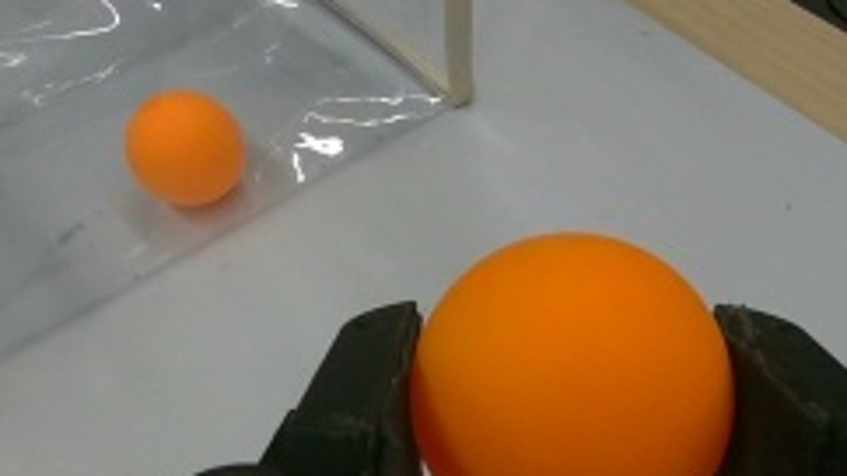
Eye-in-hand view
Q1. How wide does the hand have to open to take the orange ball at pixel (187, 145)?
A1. 3.8 cm or so.

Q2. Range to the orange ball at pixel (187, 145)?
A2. Around 25.7 cm.

